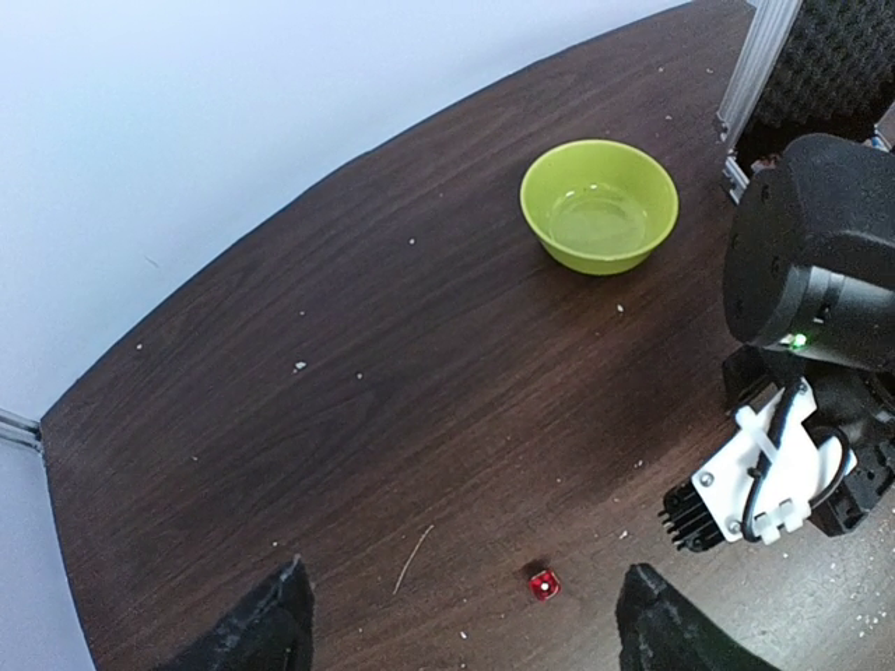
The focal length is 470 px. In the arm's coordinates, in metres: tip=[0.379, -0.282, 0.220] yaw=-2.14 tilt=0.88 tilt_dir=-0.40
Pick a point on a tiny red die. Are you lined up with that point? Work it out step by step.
Tiny red die: pixel (543, 582)
Spot straight below the gripper: (526, 569)
Gap right in the picture ≈ 0.011 m
Gap up in the picture ≈ -0.010 m
Picture right, in the arm's axes = (cos(yaw), sin(yaw)) = (cos(-2.14), sin(-2.14)) = (-0.539, -0.842)
Picture up, in the arm's axes = (-sin(yaw), cos(yaw)) = (0.842, -0.539)
Move = gap right × picture right + gap up × picture up = 0.011 × (-0.539, -0.842) + (-0.010) × (0.842, -0.539) = (-0.014, -0.004) m
Target = tip + move = (0.379, -0.282) + (-0.014, -0.004) = (0.365, -0.286) m
Distance to move = √((-0.014)² + (-0.004)²) = 0.015 m
Lined up (within 0.02 m)? 0.015 < 0.02, so yes
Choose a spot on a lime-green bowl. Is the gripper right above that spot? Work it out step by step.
Lime-green bowl: pixel (600, 204)
Spot straight below the gripper: (526, 569)
Gap right in the picture ≈ 0.074 m
Gap up in the picture ≈ 0.265 m
Picture right, in the arm's axes = (cos(yaw), sin(yaw)) = (cos(-2.14), sin(-2.14)) = (-0.539, -0.842)
Picture up, in the arm's axes = (-sin(yaw), cos(yaw)) = (0.842, -0.539)
Move = gap right × picture right + gap up × picture up = 0.074 × (-0.539, -0.842) + 0.265 × (0.842, -0.539) = (0.183, -0.205) m
Target = tip + move = (0.379, -0.282) + (0.183, -0.205) = (0.562, -0.487) m
Distance to move = √(0.183² + (-0.205)²) = 0.275 m
Lined up (within 0.02 m)? 0.275 ≥ 0.02, so no
